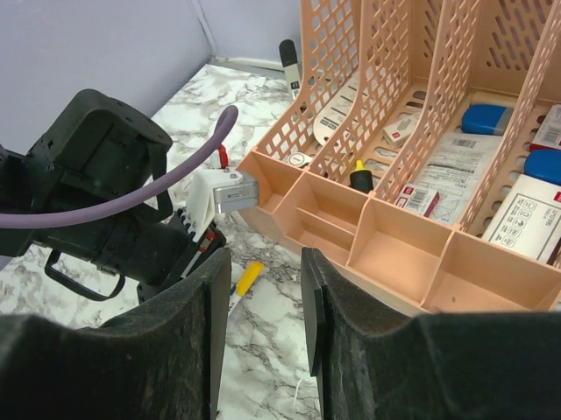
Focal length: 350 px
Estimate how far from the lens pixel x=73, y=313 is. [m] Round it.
0.48
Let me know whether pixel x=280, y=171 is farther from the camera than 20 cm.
yes
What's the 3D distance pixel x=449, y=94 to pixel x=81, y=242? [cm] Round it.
41
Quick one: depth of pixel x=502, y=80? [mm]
423
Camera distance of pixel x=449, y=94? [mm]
404
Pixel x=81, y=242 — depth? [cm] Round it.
25
